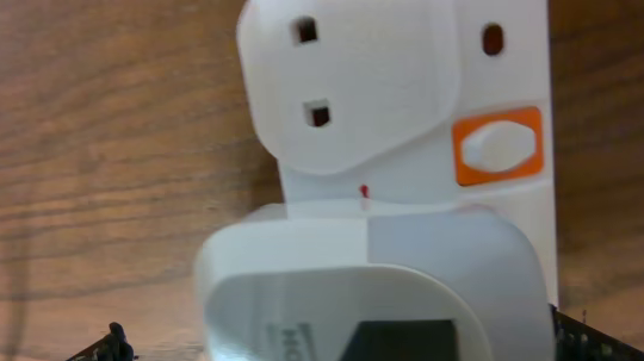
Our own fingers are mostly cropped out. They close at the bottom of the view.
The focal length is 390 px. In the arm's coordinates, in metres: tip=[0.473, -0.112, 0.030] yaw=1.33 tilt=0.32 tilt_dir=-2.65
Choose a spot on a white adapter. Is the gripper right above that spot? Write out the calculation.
White adapter: at (377, 286)
Spot straight below the gripper: (312, 354)
Error right in the image ≈ 0.016 m
Error up in the image ≈ 0.028 m
Image right, in the arm's axes = (cos(yaw), sin(yaw)) = (cos(1.33), sin(1.33)) = (0.238, 0.971)
Image up, in the arm's axes = (-sin(yaw), cos(yaw)) = (-0.971, 0.238)
Move = error right × image right + error up × image up = 0.016 × (0.238, 0.971) + 0.028 × (-0.971, 0.238) = (-0.023, 0.022) m
New position = tip + move = (0.473, -0.112) + (-0.023, 0.022) = (0.450, -0.090) m
Length of the move = √((-0.023)² + 0.022²) = 0.032 m
Lined up (within 0.02 m)? 0.032 ≥ 0.02, so no
